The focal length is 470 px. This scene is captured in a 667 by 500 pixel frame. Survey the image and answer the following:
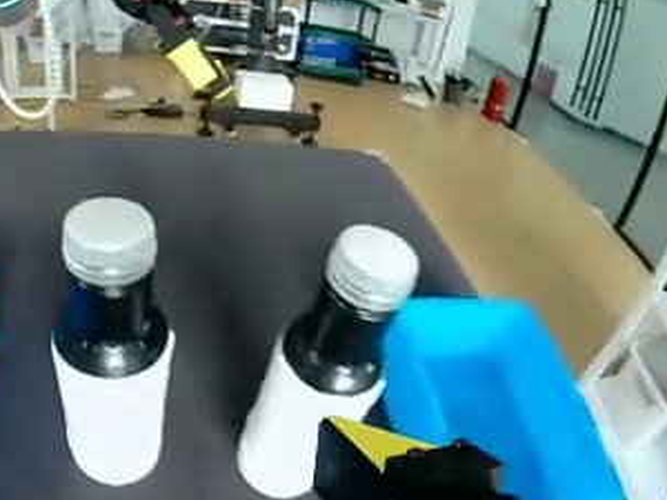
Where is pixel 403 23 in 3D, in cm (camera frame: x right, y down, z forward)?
(84.6, -219.6, 430.4)

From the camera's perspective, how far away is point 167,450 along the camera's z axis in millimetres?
299

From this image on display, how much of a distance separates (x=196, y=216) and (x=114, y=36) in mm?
3625

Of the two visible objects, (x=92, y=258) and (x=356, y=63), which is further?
(x=356, y=63)

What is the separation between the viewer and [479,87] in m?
4.55

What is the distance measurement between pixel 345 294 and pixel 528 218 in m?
2.77

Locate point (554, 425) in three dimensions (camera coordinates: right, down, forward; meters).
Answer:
(0.220, 0.153, 0.384)

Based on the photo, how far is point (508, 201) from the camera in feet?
9.19

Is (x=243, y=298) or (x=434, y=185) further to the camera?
(x=434, y=185)

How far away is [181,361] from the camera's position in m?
0.37

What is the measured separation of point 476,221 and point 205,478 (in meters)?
2.37

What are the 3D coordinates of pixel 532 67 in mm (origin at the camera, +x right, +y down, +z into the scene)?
(1950, -1589, 3832)

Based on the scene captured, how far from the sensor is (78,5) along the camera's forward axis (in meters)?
3.02

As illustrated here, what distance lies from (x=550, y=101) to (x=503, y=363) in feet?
13.23

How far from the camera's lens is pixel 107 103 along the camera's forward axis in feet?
8.16

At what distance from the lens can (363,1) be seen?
12.578 feet

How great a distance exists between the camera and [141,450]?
250 millimetres

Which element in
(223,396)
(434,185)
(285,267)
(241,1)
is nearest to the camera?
(223,396)

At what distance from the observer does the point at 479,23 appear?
4.44 metres

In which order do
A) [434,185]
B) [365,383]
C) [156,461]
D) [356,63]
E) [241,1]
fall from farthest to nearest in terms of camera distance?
1. [356,63]
2. [241,1]
3. [434,185]
4. [156,461]
5. [365,383]

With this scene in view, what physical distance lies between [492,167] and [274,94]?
1623 mm

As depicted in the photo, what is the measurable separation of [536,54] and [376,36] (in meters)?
1.58
